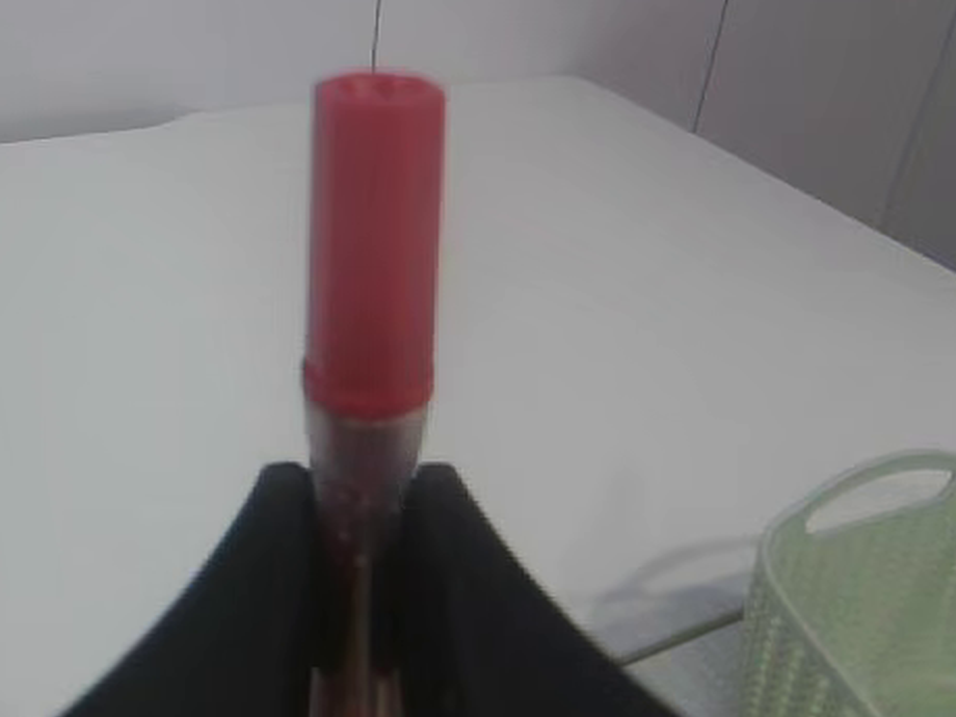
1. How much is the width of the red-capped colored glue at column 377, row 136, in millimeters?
13 millimeters
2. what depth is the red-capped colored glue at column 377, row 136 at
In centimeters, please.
9.5 centimeters
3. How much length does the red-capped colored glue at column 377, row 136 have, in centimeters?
3.4 centimeters
